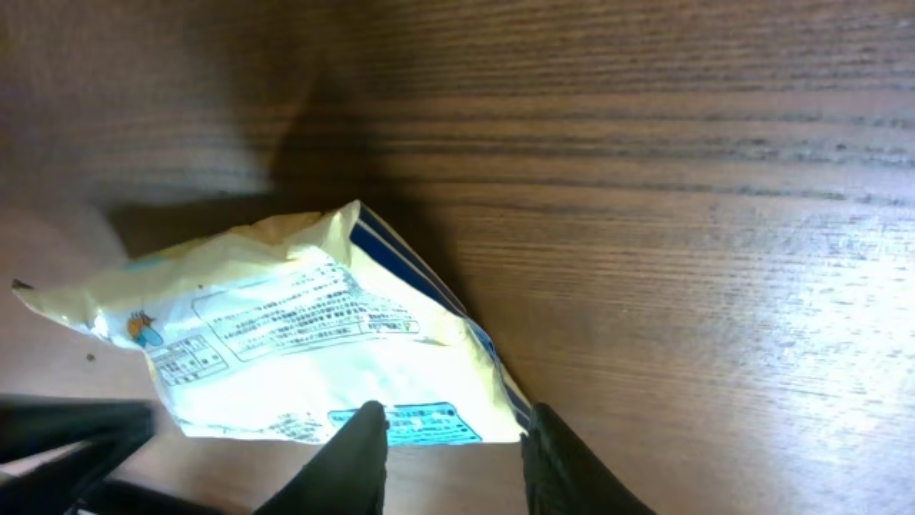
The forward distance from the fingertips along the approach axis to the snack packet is 7 centimeters.
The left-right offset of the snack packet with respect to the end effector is 6 centimeters left.
